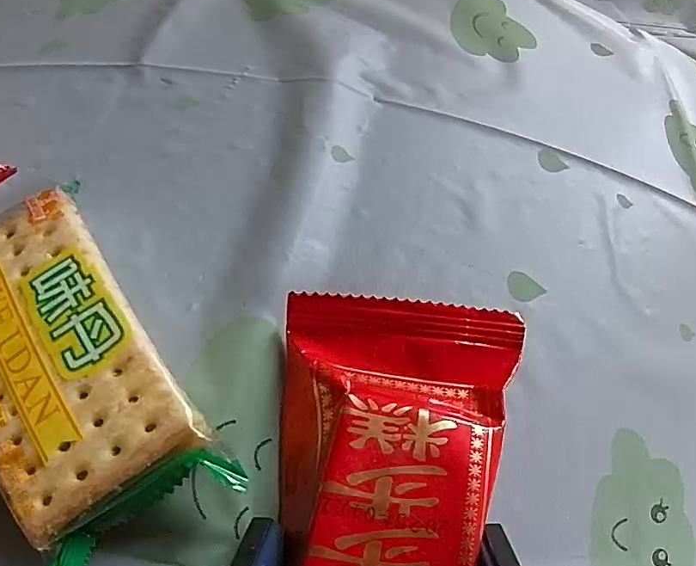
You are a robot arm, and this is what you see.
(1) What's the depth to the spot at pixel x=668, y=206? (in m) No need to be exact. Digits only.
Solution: 0.20
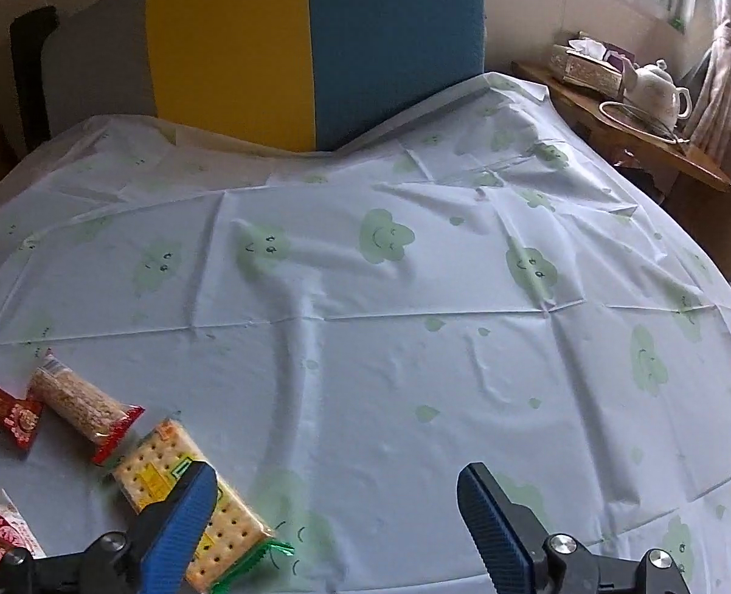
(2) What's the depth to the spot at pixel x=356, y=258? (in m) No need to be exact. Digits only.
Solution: 0.29
